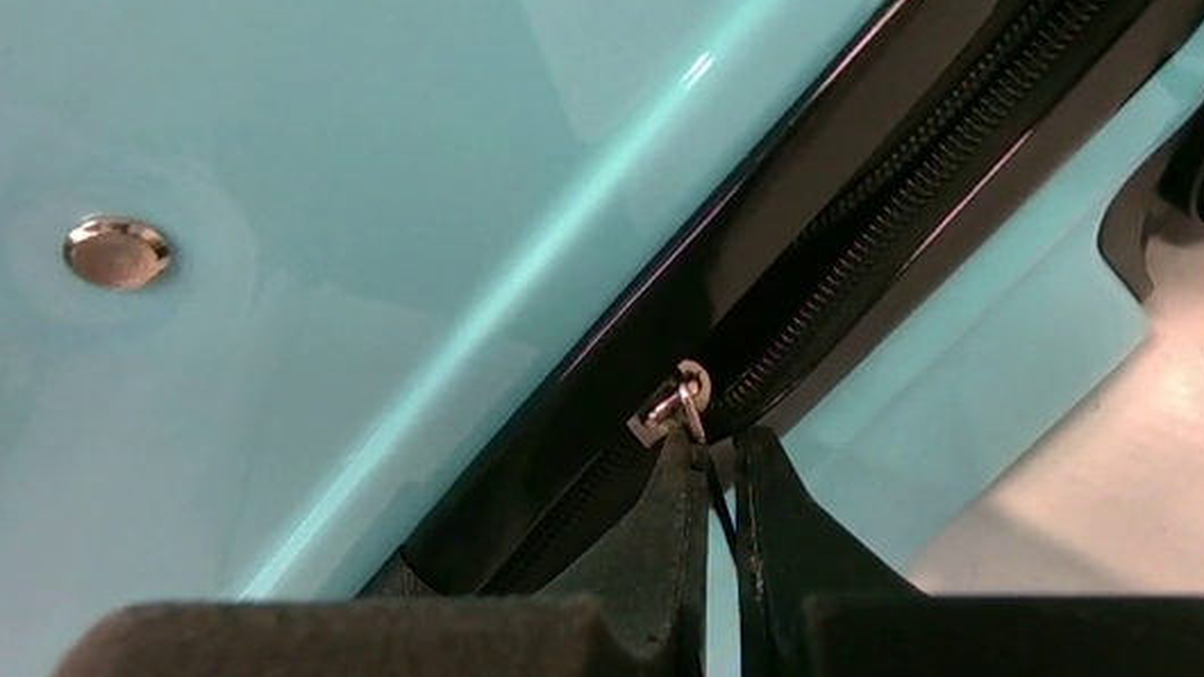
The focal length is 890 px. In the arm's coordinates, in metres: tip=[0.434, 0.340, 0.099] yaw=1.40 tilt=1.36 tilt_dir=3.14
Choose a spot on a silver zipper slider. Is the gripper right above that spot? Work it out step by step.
Silver zipper slider: pixel (678, 403)
Going straight down, the gripper lands at: (721, 435)
Offset right in the picture ≈ 0.002 m
Offset up in the picture ≈ 0.001 m
Picture right, in the arm's axes = (cos(yaw), sin(yaw)) = (cos(1.40), sin(1.40)) = (0.170, 0.985)
Picture up, in the arm's axes = (-sin(yaw), cos(yaw)) = (-0.985, 0.170)
Move = offset right * picture right + offset up * picture up = 0.002 * (0.170, 0.985) + 0.001 * (-0.985, 0.170) = (-0.001, 0.002) m
Goal = tip + move = (0.434, 0.340) + (-0.001, 0.002) = (0.433, 0.342) m
Length of the move = sqrt((-0.001)^2 + 0.002^2) = 0.002 m
Lined up (within 0.02 m)? 0.002 < 0.02, so yes
